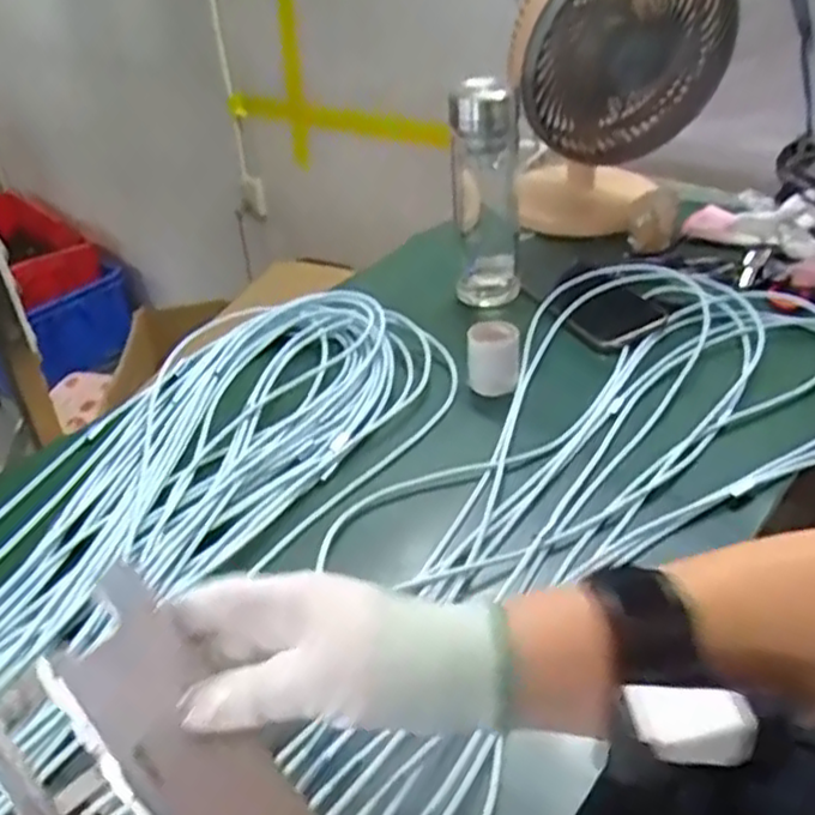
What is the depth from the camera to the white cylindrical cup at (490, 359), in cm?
70.9
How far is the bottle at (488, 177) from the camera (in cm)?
81.0
